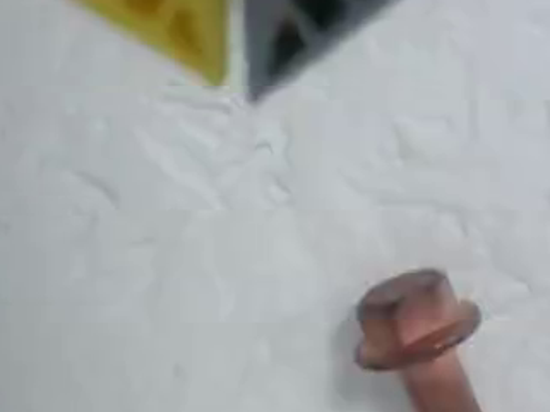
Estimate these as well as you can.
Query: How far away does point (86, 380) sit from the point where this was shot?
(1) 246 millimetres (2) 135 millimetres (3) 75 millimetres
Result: 1
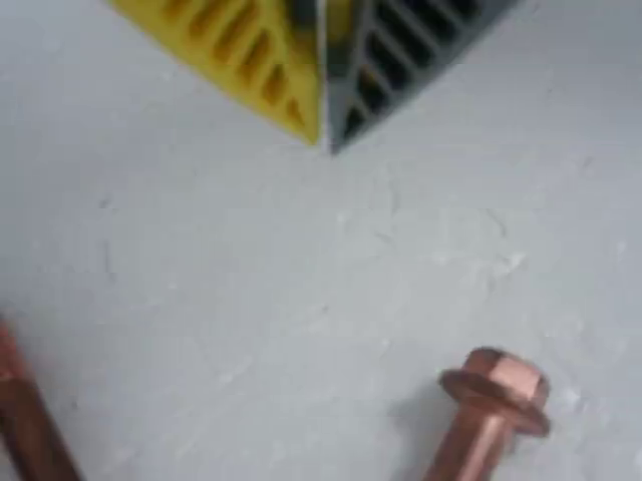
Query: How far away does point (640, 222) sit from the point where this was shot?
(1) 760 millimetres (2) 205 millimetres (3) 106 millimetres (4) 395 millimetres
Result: 2
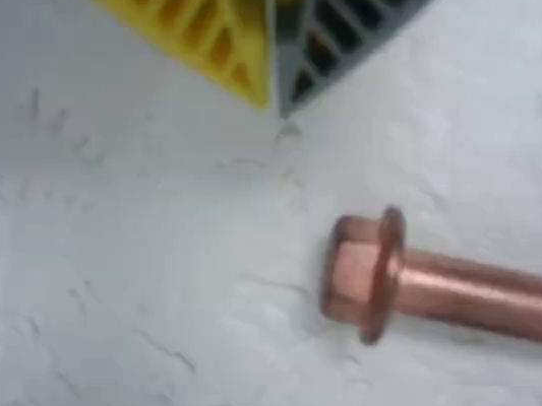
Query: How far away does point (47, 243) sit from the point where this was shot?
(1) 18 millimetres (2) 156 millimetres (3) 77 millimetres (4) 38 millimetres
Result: 2
